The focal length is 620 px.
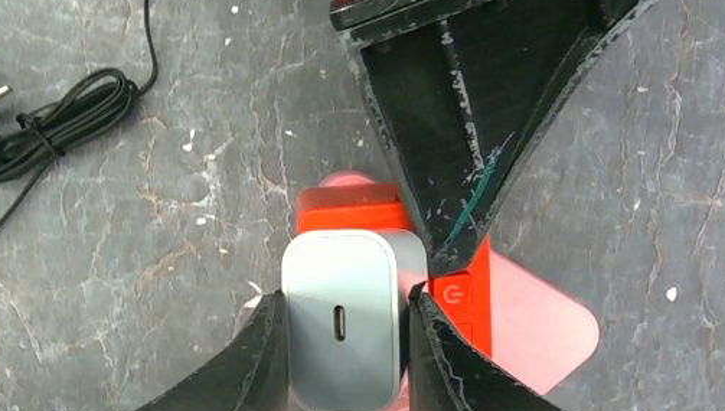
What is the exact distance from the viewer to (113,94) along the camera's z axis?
23.4 centimetres

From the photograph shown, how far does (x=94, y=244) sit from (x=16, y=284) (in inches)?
1.31

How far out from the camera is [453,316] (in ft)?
0.630

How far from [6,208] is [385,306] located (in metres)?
0.181

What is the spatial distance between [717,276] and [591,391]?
99 mm

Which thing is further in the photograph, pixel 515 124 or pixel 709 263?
pixel 709 263

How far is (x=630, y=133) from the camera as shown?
1.060 ft

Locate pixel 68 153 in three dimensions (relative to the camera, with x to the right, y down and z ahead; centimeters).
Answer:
(-11.7, -2.0, 24.8)

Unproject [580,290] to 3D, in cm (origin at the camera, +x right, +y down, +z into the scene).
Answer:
(11.2, 4.4, 31.9)

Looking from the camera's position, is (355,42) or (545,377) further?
(545,377)

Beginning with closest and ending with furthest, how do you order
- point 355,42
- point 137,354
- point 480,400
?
point 480,400, point 355,42, point 137,354

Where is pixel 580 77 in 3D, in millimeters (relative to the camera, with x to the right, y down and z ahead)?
(54, -32, 156)

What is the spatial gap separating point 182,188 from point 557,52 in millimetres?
164

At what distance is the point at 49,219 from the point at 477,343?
17.3cm

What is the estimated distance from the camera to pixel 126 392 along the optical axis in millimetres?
258

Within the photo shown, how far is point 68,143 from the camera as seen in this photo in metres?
0.237

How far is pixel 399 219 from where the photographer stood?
181 mm

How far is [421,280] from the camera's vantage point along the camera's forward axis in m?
0.153

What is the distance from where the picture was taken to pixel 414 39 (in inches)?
6.03

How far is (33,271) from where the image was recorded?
0.807 feet

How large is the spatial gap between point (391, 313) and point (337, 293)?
0.041ft

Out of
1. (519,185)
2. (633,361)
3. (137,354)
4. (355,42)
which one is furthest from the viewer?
(633,361)
